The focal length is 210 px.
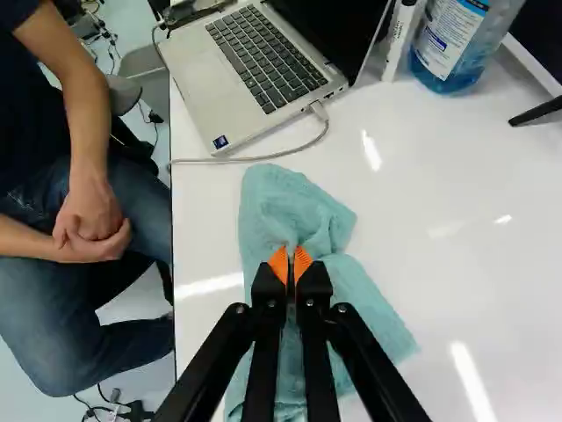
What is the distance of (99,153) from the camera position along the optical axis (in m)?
0.408

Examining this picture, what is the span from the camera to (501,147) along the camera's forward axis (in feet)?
0.807

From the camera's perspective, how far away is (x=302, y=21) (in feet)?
1.100

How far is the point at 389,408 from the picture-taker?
78mm

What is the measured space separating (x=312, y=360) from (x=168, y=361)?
44.63 inches

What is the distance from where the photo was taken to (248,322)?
121 millimetres

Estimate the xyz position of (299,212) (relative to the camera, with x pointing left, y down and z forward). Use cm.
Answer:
(-1.0, -0.7, 21.0)

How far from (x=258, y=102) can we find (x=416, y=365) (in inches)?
14.11

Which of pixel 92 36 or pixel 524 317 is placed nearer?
pixel 524 317

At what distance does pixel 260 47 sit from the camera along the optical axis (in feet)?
1.134

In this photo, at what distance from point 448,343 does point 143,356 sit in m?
0.829

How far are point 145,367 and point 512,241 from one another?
1290 mm

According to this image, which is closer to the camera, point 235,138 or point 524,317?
point 524,317

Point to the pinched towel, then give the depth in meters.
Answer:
[286, 198], 0.214 meters

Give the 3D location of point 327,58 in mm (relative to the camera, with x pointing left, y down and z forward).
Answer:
(-60, -245, 318)

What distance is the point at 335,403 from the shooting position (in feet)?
0.261

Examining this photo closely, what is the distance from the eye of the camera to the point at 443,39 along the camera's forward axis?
239 millimetres

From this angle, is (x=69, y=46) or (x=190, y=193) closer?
(x=190, y=193)
